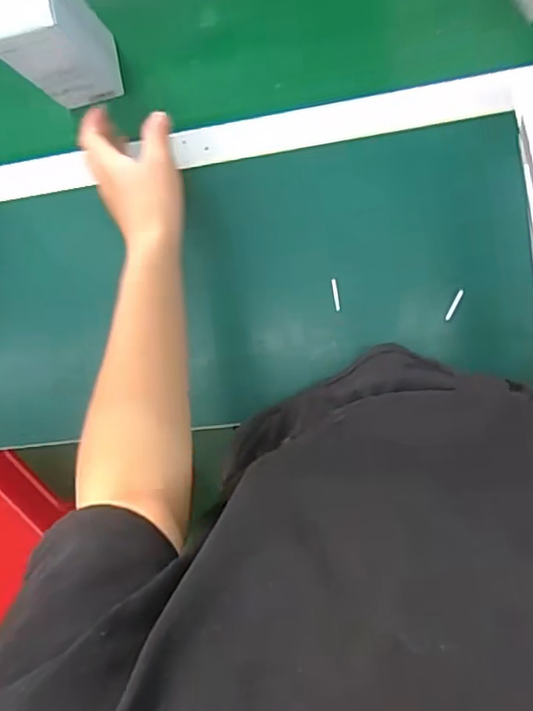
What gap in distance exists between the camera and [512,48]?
0.590 meters

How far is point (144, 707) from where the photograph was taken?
19.9 centimetres

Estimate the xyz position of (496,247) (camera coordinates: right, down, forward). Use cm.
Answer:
(23.4, -11.0, 62.4)

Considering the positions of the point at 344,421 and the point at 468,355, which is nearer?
the point at 344,421

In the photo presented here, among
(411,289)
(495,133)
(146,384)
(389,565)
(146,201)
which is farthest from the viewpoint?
(411,289)

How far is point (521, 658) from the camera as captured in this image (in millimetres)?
215

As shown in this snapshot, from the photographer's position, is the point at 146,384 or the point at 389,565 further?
the point at 146,384

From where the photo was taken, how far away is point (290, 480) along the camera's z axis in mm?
378

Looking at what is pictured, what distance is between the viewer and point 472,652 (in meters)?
0.220

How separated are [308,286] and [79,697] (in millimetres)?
516

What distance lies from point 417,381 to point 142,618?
1.133 feet

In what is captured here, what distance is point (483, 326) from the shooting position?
655 mm

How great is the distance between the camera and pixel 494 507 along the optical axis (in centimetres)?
30.6

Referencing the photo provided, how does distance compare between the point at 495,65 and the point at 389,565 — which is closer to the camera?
the point at 389,565

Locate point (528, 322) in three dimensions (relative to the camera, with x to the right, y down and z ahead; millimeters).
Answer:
(268, -34, 628)

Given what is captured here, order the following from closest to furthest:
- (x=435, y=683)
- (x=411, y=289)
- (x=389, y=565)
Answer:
(x=435, y=683), (x=389, y=565), (x=411, y=289)

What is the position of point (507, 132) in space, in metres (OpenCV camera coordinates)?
(0.228, -0.211, 0.580)

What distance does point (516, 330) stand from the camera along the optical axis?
2.091 ft

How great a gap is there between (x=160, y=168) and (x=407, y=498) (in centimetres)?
35.0

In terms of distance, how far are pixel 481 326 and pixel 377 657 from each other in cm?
49.4

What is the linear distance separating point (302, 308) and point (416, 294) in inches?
4.87

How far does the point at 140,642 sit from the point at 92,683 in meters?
0.024

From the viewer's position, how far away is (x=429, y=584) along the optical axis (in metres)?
0.259
